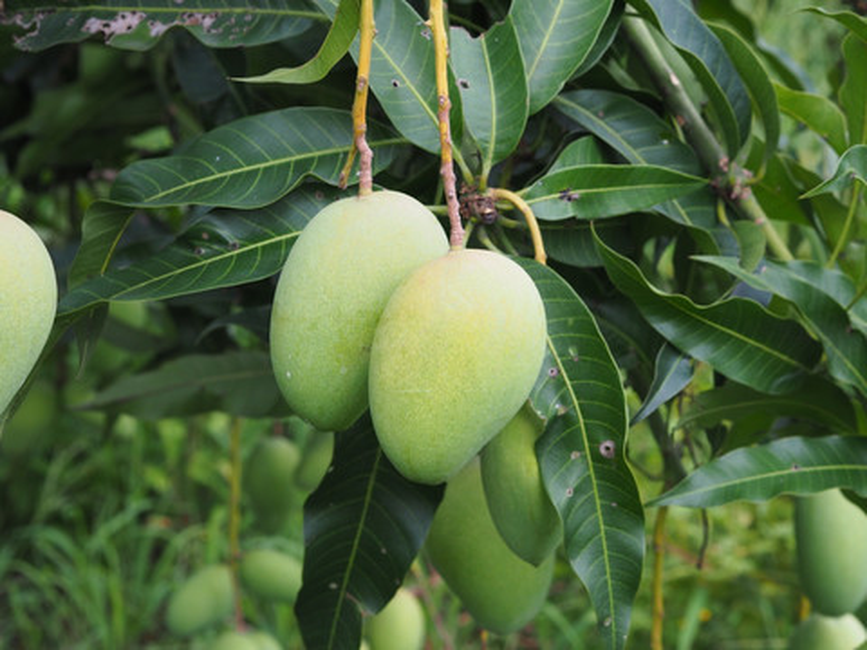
Measured across, the twig seen at x=528, y=217 comes to 0.4 centimetres.
The physical width of the narrow pointed leaf seen at x=251, y=159 comes out to 4.5 centimetres.
The true length of the green mango seen at x=344, y=300, not its pixel size, is 10.0 centimetres.
Between the narrow pointed leaf seen at x=251, y=159 and the green mango seen at x=344, y=300, the lens is nearest to the green mango.
The distance from the camera to the twig seen at x=528, y=217 is 73.3 centimetres.
